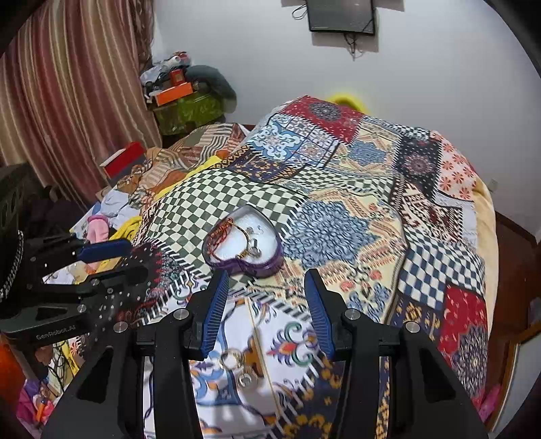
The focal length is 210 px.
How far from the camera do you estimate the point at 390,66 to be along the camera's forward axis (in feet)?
2.547

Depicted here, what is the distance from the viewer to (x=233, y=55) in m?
1.199

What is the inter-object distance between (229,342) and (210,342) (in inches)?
4.85

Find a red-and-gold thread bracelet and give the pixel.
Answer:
[223,236]

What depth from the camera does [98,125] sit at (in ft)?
3.778

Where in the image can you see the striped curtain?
[68,84]

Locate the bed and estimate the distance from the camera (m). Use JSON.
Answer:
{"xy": [372, 203], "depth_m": 0.304}

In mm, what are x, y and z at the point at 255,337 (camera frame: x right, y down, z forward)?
(-8, 109, 179)

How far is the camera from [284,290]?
0.697 feet

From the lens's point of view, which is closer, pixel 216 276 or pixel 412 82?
pixel 216 276

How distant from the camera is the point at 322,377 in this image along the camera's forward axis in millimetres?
137

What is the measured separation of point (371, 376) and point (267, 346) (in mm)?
148

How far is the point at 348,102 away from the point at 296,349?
139.4 centimetres

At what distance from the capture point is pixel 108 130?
125.1cm

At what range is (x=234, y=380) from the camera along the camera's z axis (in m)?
0.146

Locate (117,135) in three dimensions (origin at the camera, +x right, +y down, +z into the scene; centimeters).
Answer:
(-123.2, -74.3, 133.0)

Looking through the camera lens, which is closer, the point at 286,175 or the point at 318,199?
the point at 318,199

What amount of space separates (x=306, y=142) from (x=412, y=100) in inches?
38.60

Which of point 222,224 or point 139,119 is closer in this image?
point 222,224

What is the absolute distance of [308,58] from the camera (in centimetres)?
100.8
